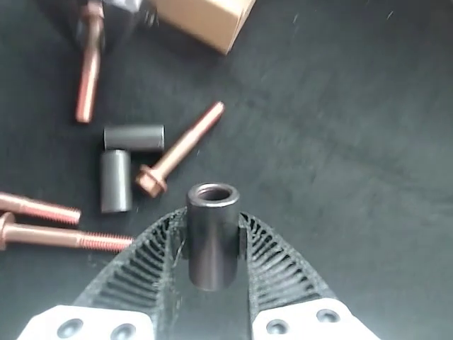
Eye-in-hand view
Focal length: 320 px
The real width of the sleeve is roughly 1.9 cm.
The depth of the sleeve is 11.5 cm.
